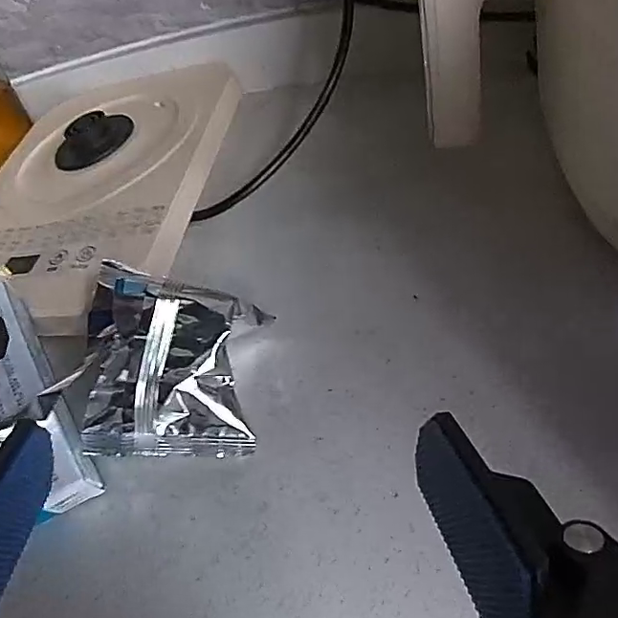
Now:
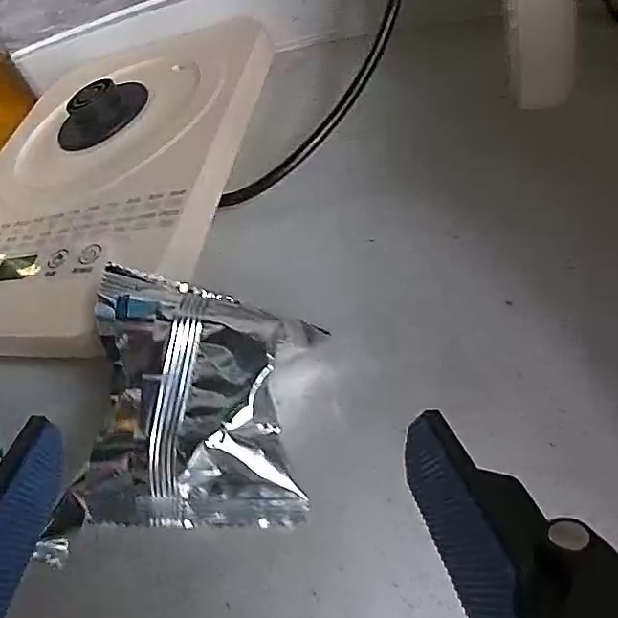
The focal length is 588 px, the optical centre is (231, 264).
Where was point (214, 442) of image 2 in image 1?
[184, 386]
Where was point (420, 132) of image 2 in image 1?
[357, 165]
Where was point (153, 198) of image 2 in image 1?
[138, 211]
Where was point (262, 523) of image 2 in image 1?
[220, 455]
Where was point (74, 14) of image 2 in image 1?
[69, 50]
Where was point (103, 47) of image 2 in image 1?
[94, 80]
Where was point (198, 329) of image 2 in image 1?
[176, 303]
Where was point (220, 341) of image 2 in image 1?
[192, 312]
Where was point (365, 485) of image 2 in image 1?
[299, 427]
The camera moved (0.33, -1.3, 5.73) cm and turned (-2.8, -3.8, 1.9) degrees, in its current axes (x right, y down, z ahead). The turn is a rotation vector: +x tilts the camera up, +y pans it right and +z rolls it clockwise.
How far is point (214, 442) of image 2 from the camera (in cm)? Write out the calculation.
Same point in image 1: (184, 386)
Lens distortion: small
Corrected for the turn = (184, 386) rotated by (2.8, 3.8, -1.9) degrees = (227, 357)
Disparity in y = 357 - 442 = -85 px
Pixels from centre = 357 - 264 = 93 px
Depth = (focal length × move down - pixels from centre × move ahead) / disparity = (588 × (-1.3) - 93 × 5.73) / (-85) = (-764.4 - 532.89) / (-85) = -1297.29 / (-85) = 15.3 cm
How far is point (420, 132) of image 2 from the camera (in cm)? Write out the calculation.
Same point in image 1: (357, 165)
Lens distortion: too large to triangulate
Depth by eye ≈ 24.1 cm
